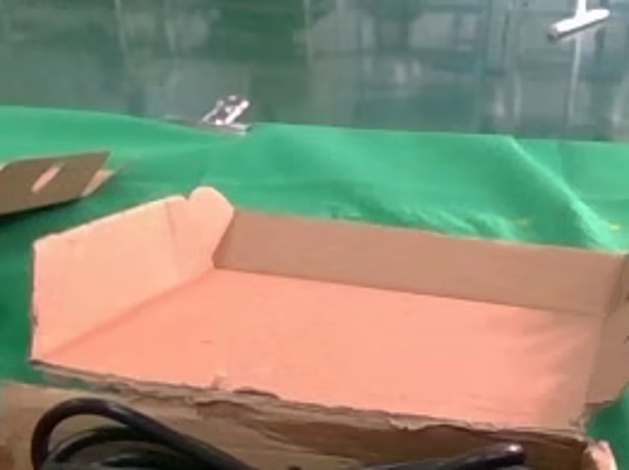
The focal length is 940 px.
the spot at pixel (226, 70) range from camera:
318 cm
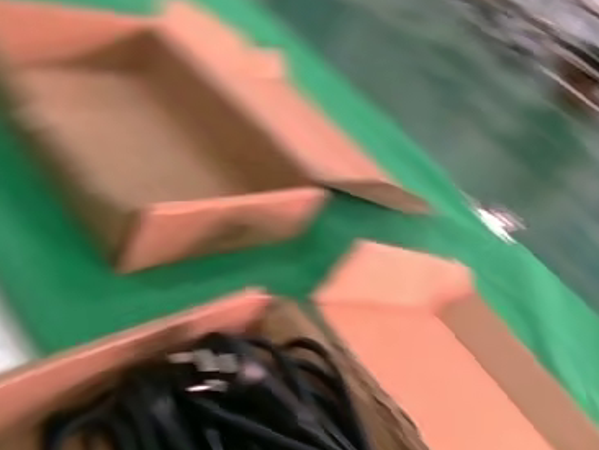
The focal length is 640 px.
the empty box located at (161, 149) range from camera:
54 cm
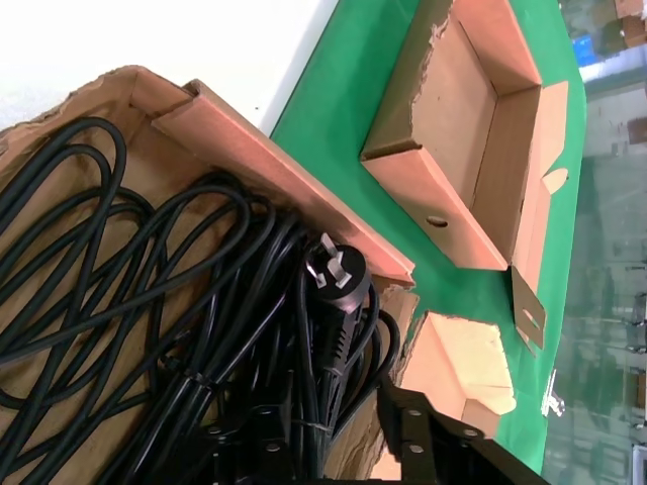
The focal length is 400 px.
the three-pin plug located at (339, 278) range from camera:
21 cm
